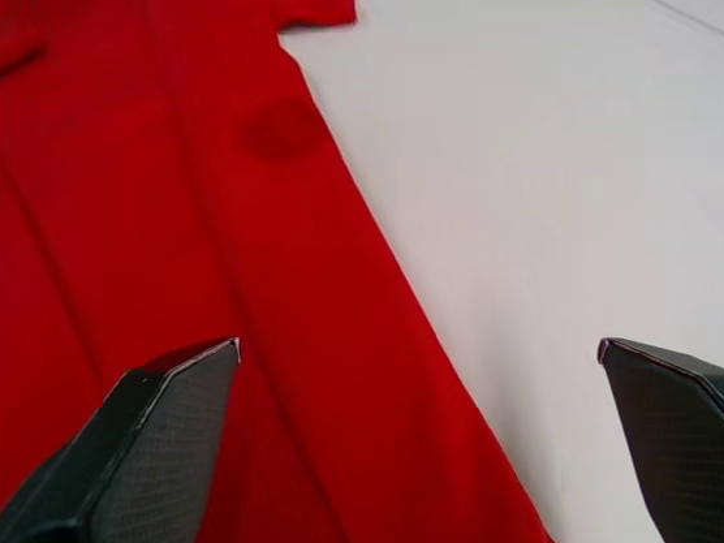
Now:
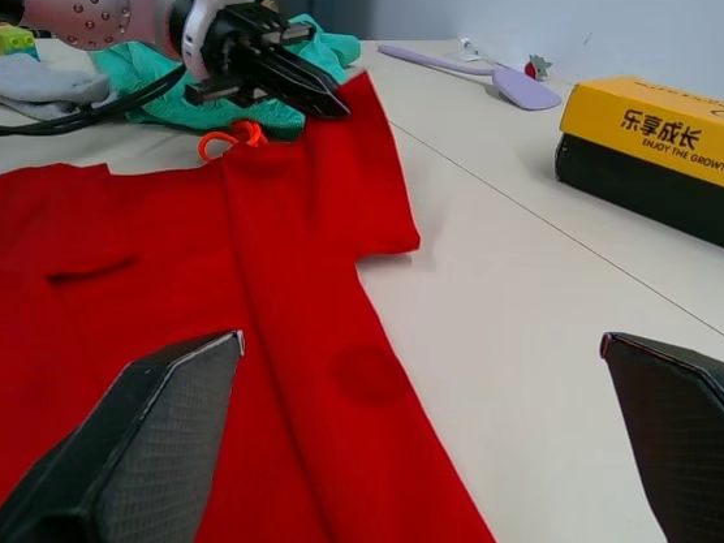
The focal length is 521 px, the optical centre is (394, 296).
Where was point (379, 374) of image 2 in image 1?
[297, 130]
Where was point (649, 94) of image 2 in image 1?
out of view
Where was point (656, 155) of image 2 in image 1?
out of view
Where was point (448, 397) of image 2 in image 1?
[376, 147]
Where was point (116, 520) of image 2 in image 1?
on the gripper
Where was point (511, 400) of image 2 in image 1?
[445, 142]
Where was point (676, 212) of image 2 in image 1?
out of view
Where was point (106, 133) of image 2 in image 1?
out of view
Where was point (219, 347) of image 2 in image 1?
on the gripper
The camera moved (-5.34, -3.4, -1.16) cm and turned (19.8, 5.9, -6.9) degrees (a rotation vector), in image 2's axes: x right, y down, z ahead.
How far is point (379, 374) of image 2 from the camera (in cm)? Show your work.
Same point in image 1: (297, 130)
Lens distortion: small
Corrected for the turn = (297, 130) rotated by (-19.8, -5.9, 6.9) degrees = (256, 300)
Parallax in x = 256 − 379 = -123 px
Pixels from centre = 256 − 394 = -138 px
Depth = (focal length × move right − pixels from centre × move ahead) ÷ parallax = (521 × (-5.34) − (-138) × (-1.16)) ÷ (-123) = (-2782.14 − 160.08) ÷ (-123) = -2942.22 ÷ (-123) = 23.9 cm
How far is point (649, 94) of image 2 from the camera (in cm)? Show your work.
Same point in image 1: out of view, so can't triangulate
Depth ≈ 44.8 cm
